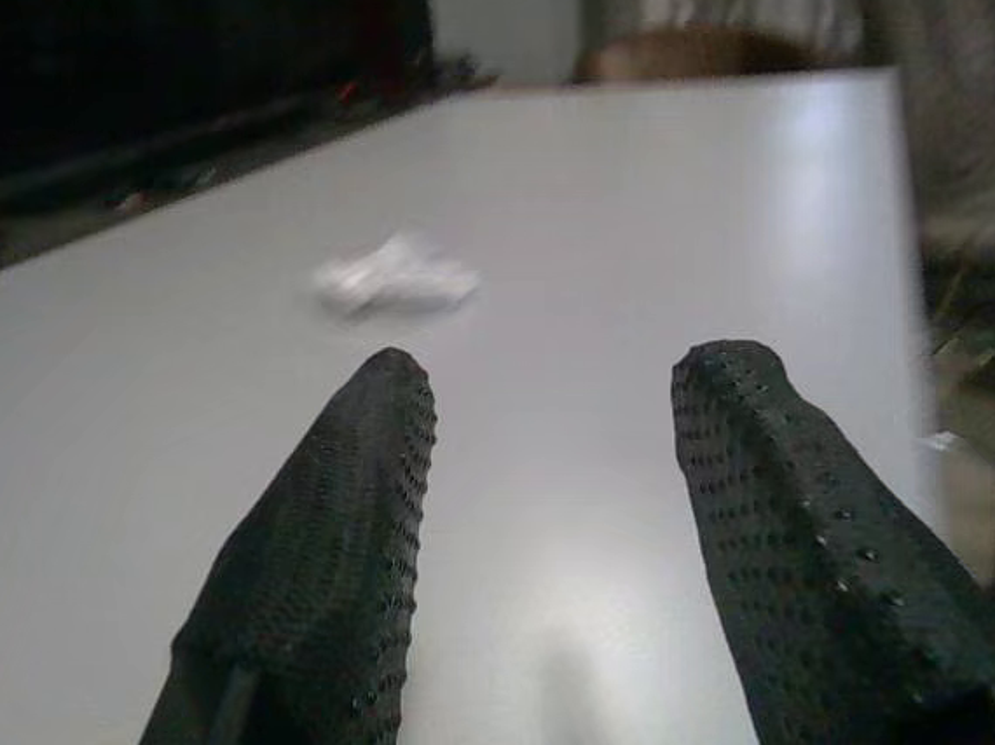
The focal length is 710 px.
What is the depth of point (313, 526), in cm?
6.4
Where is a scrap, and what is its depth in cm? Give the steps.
Position in the image: (395, 276)
Edges: (311, 281), (471, 269)
Size in pixels = sqrt((471 - 311)**2 + (281 - 269)**2) = 160 px
Physical size ~ 10.3 cm
Distance from the camera = focal length * physical size / size in pixels = 710 * 10.3 / 160 = 45.7 cm
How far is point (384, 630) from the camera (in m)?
0.07
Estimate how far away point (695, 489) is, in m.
0.09
